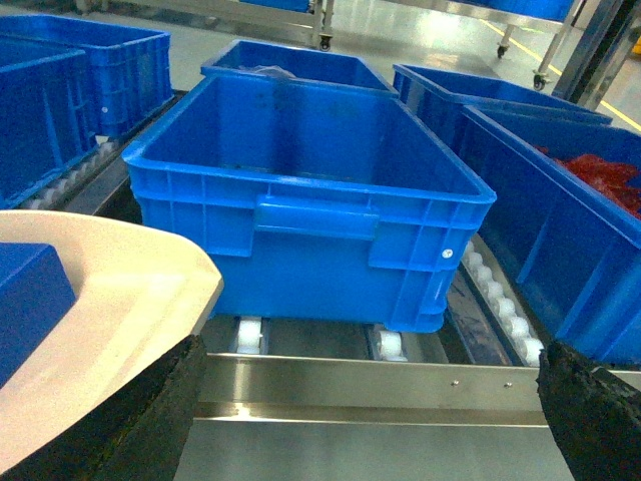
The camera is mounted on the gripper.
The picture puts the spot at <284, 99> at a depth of 70 centimeters.
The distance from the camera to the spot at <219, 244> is 36 centimeters.
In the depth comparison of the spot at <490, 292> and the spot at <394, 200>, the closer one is the spot at <394, 200>.
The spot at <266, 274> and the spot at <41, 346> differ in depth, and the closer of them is the spot at <41, 346>.
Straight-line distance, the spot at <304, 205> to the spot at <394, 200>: 8 centimeters.
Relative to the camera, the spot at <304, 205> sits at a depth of 33 centimeters.
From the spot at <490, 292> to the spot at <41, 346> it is 47 centimeters.
